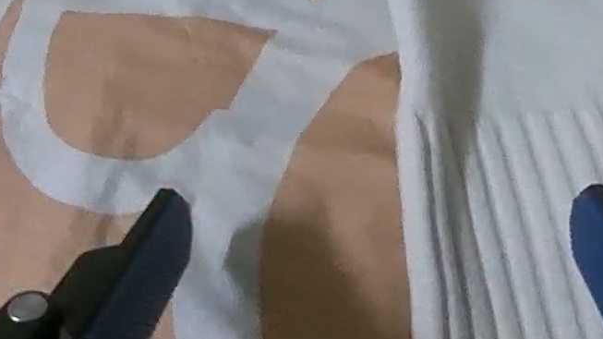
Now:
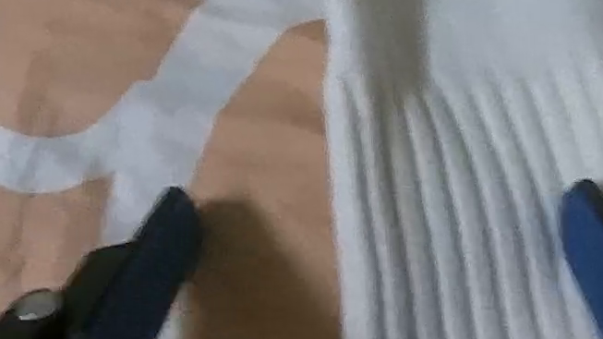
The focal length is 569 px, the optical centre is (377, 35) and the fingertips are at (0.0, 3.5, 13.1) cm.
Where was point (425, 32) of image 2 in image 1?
[483, 69]
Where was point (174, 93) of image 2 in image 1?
[251, 123]
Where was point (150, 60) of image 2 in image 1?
[225, 90]
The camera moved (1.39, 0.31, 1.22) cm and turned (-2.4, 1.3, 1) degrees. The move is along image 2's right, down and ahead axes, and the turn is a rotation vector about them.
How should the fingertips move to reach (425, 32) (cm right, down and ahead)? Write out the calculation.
Match in image 1: (483, 69)
Lens distortion: small
Without the rotation = (483, 69) rotated by (2.4, -1.3, -1) degrees = (470, 43)
Shift in x = 470 − 425 = 45 px
Pixels from centre = 470 − 377 = 93 px
Depth = (focal length × move right − pixels from centre × move ahead) ÷ shift = (569 × 1.39 − 93 × 1.22) ÷ 45 = (790.91 − 113.46) ÷ 45 = 677.45 ÷ 45 = 15.1 cm
Right of the camera = (x − centre x) × depth ÷ focal length = (425 − 377) × 15.1 ÷ 569 = 1.3 cm
Down from the camera = (y − centre y) × depth ÷ focal length = (32 − 35) × 15.1 ÷ 569 = -0.1 cm
From the fingertips = (right, down, depth) − fingertips = (1.3, -0.1, 15.1) − (0.0, 3.5, 13.1) = (1.3, -3.6, 2.0) cm
If I closed now, would that point be between the fingertips? no
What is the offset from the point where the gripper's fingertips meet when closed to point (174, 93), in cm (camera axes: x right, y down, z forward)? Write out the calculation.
Match in image 1: (251, 123)
Lens distortion: too large to triangulate
Depth ≈ 13.7 cm
Right of the camera ≈ -5.1 cm
Down from the camera ≈ 1.5 cm
From the fingertips = (right, down, depth) − fingertips = (-5.1, 1.5, 13.7) − (0.0, 3.5, 13.1) = (-5.1, -2.0, 0.6) cm
If I closed now, would that point be between the fingertips? no
